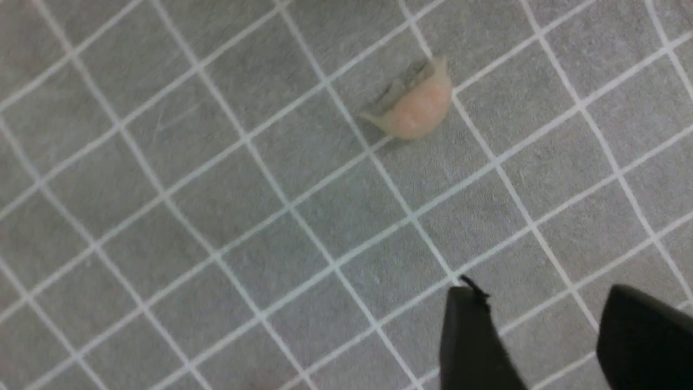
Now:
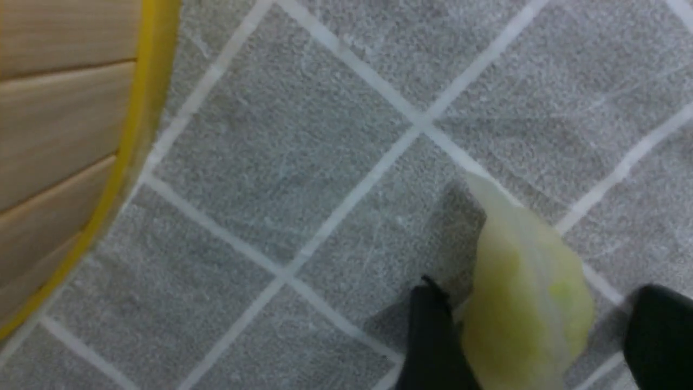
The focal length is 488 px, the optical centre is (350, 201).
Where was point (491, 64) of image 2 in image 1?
out of view
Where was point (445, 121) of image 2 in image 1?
out of view
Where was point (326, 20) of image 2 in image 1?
out of view
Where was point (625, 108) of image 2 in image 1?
out of view
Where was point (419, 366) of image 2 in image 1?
on the gripper
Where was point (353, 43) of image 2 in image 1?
out of view
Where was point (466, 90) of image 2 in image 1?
out of view
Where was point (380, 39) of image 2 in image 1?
out of view
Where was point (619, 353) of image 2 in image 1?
on the gripper
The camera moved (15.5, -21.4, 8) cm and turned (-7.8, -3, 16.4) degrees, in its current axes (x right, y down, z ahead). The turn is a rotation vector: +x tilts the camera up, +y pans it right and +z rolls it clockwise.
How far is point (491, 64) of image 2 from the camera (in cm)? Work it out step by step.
Match in image 1: out of view, so can't triangulate
Depth by eye ≈ 10.4 cm
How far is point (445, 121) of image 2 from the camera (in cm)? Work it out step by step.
Match in image 1: out of view, so can't triangulate
Depth by eye ≈ 10.8 cm
